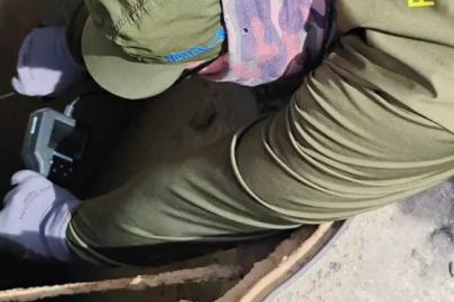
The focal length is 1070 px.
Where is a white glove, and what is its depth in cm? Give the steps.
Pixel: (35, 218)
Endpoints: (33, 258), (37, 173)
Apparent size = sqrt((37 - 33)^2 + (258 - 173)^2) = 85 px
Real size: about 10.7 cm
Depth = focal length * real size / apparent size = 1070 * 10.7 / 85 = 134.7 cm
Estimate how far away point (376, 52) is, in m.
1.019
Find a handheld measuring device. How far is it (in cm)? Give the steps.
Pixel: (54, 145)
Endpoints: (44, 107), (64, 187)
Apparent size = sqrt((64 - 44)^2 + (187 - 107)^2) = 82 px
Real size: about 11.5 cm
Depth = focal length * real size / apparent size = 1070 * 11.5 / 82 = 150.1 cm
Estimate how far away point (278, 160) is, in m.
1.085
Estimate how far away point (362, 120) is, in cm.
103.4
